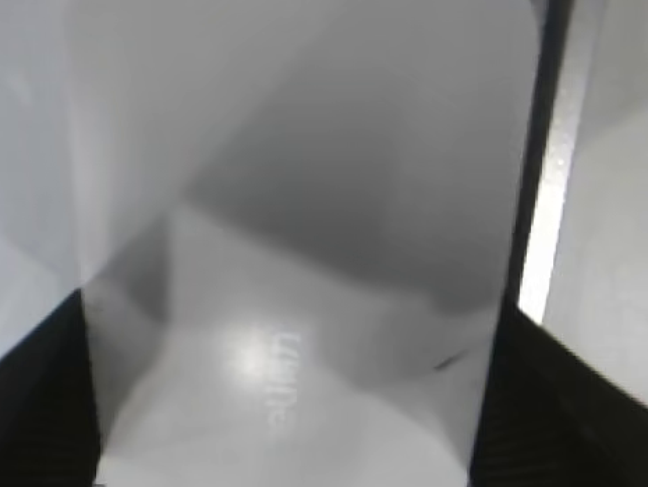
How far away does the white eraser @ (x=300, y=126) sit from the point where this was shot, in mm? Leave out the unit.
93
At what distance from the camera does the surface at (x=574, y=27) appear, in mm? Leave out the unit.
118
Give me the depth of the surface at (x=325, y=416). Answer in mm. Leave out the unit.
113
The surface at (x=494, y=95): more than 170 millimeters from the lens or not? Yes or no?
no
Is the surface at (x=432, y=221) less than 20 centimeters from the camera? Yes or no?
yes
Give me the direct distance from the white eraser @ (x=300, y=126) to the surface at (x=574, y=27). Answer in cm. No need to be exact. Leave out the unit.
6
